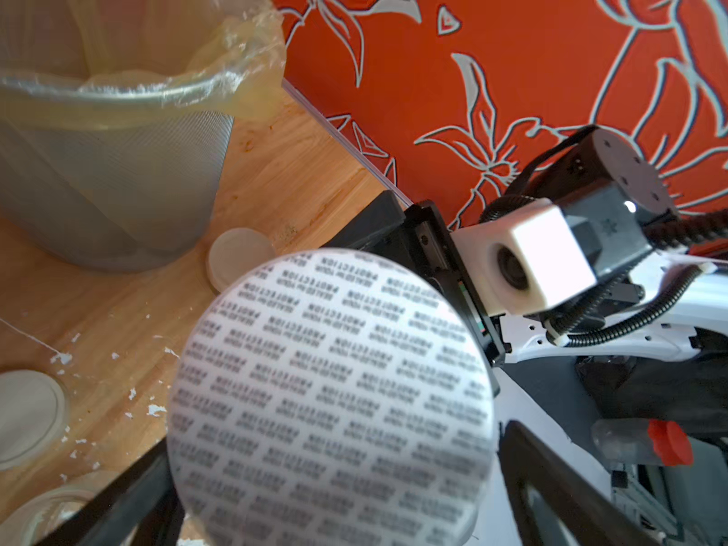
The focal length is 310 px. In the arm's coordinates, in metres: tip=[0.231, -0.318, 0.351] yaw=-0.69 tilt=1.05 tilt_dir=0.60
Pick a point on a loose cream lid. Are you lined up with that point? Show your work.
Loose cream lid: at (5, 419)
Going straight down, the gripper lands at: (346, 437)
Offset right in the picture ~ -0.196 m
Offset up in the picture ~ 0.021 m
Picture right, in the arm's axes = (cos(yaw), sin(yaw)) = (cos(-0.69), sin(-0.69)) = (0.771, -0.637)
Picture up, in the arm's axes = (-sin(yaw), cos(yaw)) = (0.637, 0.771)
Move = offset right * picture right + offset up * picture up = -0.196 * (0.771, -0.637) + 0.021 * (0.637, 0.771) = (-0.138, 0.141) m
Target = tip + move = (0.231, -0.318) + (-0.138, 0.141) = (0.093, -0.177) m
Length of the move = sqrt((-0.138)**2 + 0.141**2) = 0.197 m
Lined up (within 0.02 m)? 0.197 >= 0.02, so no
